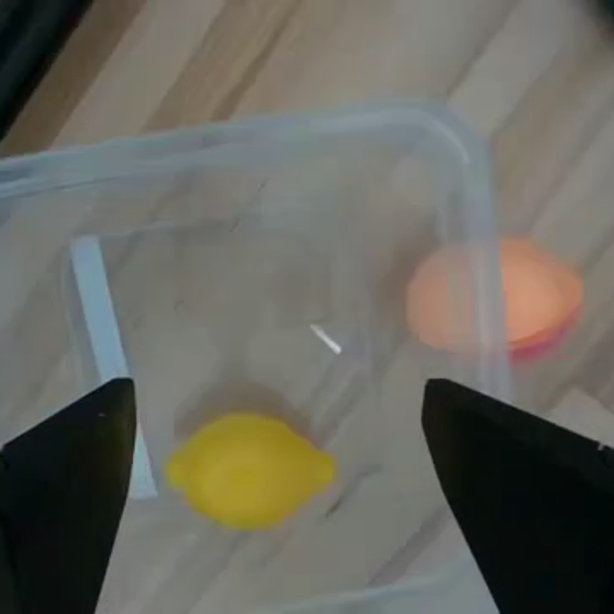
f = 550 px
If someone slid the peach located at (541,290) over to the lemon located at (249,473), would it travel up or down in the frame?
Answer: Down
Considering only horizontal position, should the peach located at (541,290) be moved right or left to be centred in the frame?
Answer: Left
The lemon located at (249,473) wider than 8 centimetres? Yes or no?
Answer: No
Look at the lemon located at (249,473): is the peach located at (541,290) to its left or its right in the photo?
Answer: Right
